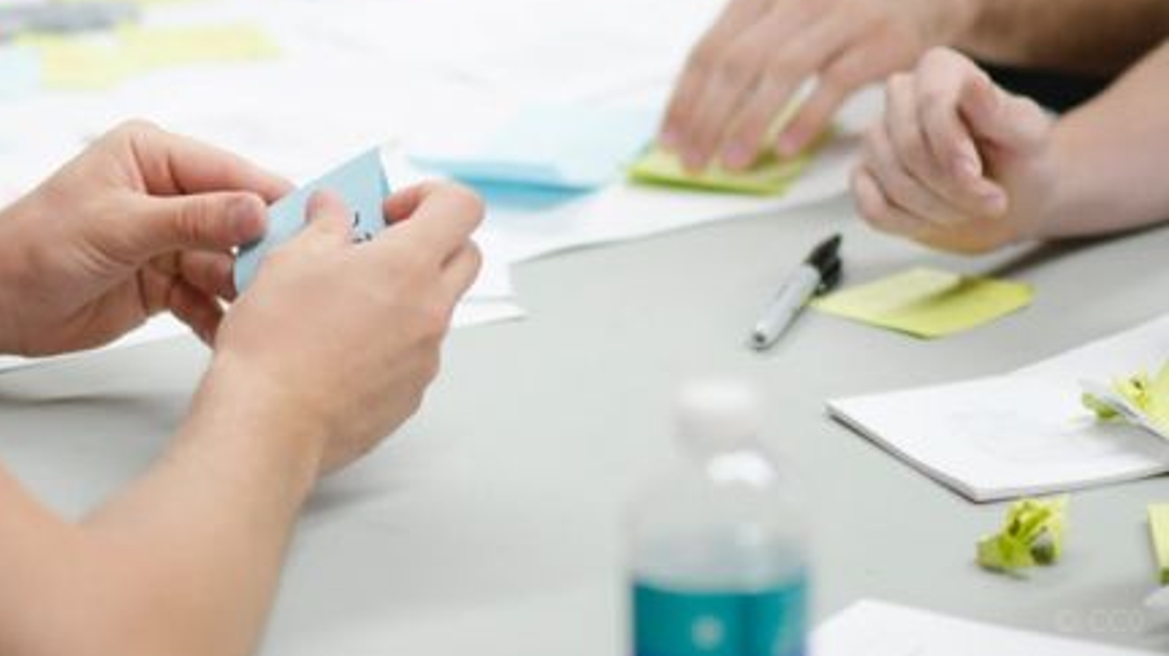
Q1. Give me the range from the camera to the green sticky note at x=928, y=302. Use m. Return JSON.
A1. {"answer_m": 1.28}

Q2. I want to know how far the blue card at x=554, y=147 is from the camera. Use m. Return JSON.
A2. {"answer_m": 1.43}

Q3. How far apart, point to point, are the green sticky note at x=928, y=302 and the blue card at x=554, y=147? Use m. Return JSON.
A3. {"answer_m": 0.21}

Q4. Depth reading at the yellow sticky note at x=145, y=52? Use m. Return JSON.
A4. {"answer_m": 1.61}

